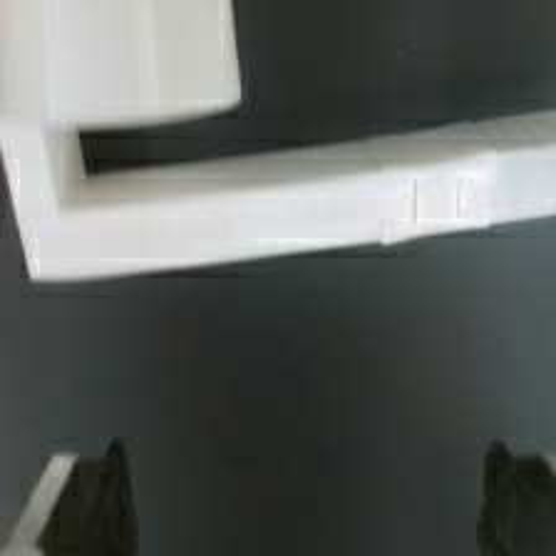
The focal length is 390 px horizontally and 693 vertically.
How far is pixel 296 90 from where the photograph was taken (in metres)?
0.199

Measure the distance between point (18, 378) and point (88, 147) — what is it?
0.101 metres

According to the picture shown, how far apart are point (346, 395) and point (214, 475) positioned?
9.2 cm

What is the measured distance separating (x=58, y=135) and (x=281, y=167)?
0.103m

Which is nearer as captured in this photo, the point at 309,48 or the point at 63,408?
the point at 309,48

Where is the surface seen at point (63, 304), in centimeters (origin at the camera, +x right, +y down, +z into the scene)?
(-12.6, 1.0, 22.6)

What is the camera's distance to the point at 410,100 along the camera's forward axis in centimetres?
20.2

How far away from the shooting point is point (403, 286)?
0.754ft

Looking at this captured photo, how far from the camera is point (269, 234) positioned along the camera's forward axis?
18.4 centimetres

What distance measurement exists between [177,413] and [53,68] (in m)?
0.157

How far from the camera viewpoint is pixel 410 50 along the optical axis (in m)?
0.196

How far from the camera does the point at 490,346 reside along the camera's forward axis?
0.794ft

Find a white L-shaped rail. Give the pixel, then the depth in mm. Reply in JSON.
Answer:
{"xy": [274, 212], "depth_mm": 182}

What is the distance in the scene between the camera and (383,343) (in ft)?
0.785

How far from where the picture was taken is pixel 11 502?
0.264 m

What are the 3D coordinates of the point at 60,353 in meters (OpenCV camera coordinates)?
(-0.132, 0.027, 0.234)

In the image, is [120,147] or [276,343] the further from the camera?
[276,343]
